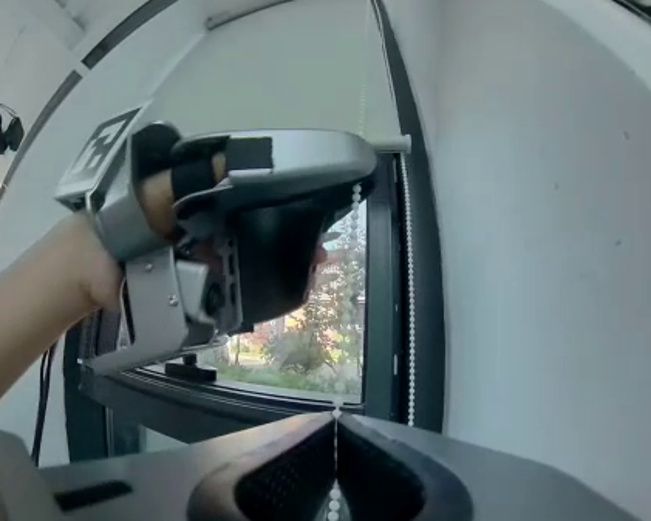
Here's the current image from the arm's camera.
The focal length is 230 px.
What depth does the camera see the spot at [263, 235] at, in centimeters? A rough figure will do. Around 14 cm.
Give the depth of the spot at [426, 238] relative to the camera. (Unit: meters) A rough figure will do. Around 0.25 m.
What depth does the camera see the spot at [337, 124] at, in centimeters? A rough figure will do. Around 32 cm.
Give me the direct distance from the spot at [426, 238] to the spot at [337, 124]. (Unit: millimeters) Around 208 mm.
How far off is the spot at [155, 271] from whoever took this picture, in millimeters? Around 96 mm.
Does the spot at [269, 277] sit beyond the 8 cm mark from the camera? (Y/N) Y.
